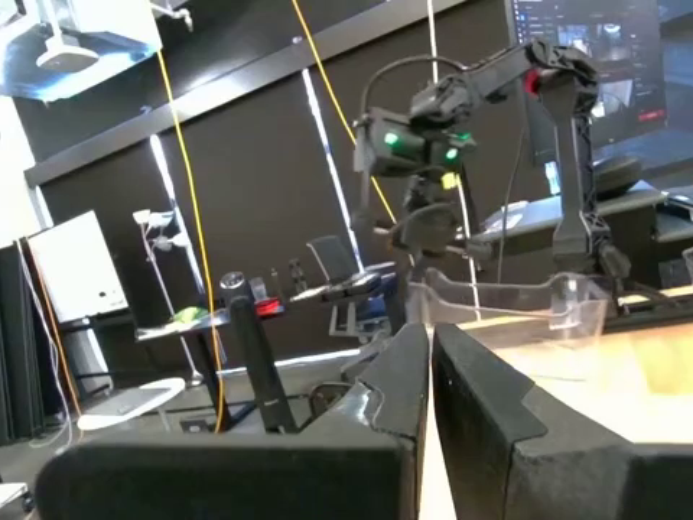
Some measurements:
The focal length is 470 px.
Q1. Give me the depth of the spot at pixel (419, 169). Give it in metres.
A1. About 0.56m.

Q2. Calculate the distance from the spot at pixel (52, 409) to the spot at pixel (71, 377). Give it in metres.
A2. About 0.29m.

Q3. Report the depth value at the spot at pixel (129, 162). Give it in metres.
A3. About 3.81m.

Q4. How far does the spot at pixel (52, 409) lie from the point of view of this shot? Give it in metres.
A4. About 3.81m.

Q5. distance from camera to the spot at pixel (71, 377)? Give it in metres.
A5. About 3.82m.

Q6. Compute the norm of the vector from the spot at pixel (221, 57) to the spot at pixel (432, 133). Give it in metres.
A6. About 3.26m.

